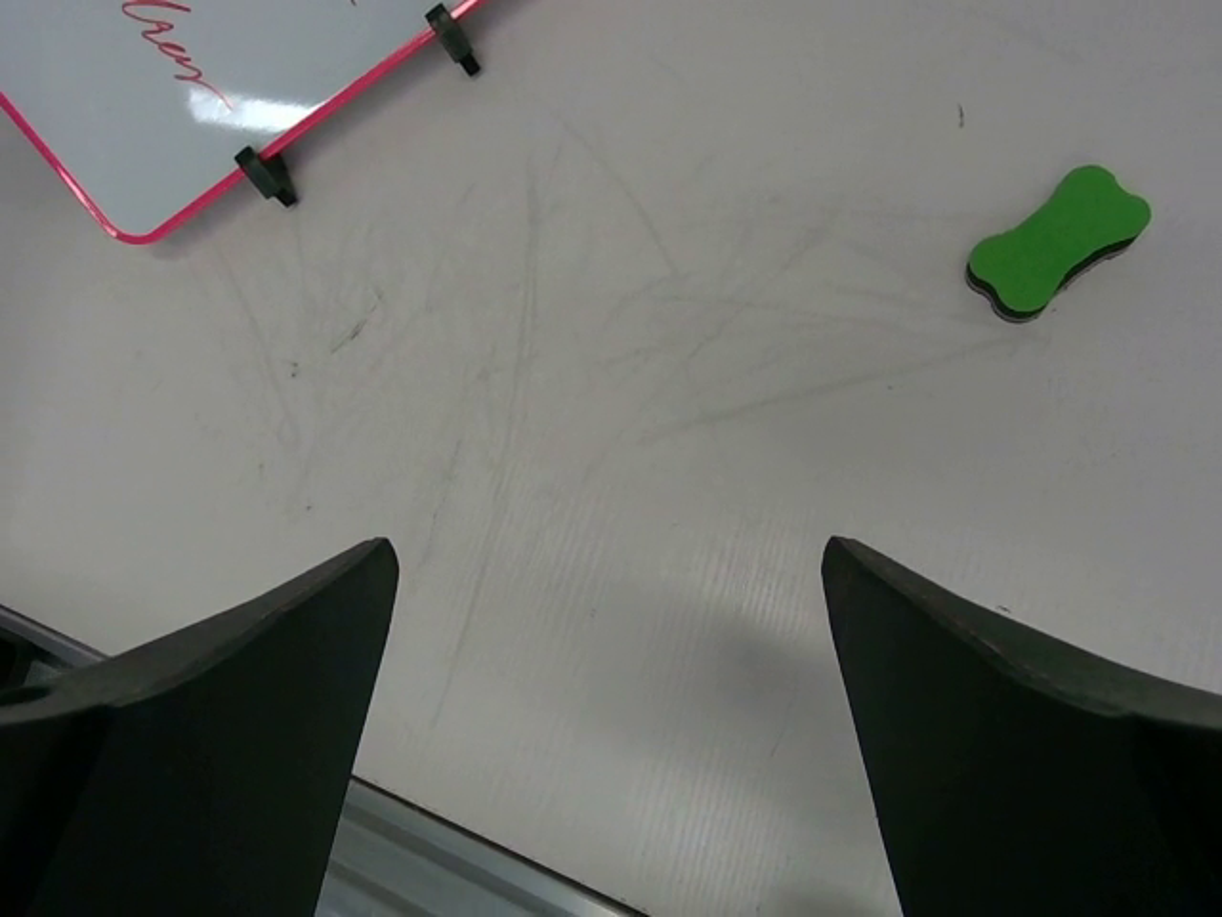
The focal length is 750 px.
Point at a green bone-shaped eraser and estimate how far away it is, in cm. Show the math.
Pixel: (1056, 241)
Opposite edges: (1033, 212), (1080, 272)
Size in pixels = sqrt((1080 - 1033)^2 + (272 - 212)^2) = 76 px
True size: about 3.4 cm
Depth = focal length * true size / size in pixels = 750 * 3.4 / 76 = 33.6 cm
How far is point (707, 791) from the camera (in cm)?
34.4
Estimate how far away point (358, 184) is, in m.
0.473
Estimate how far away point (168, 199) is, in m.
0.472
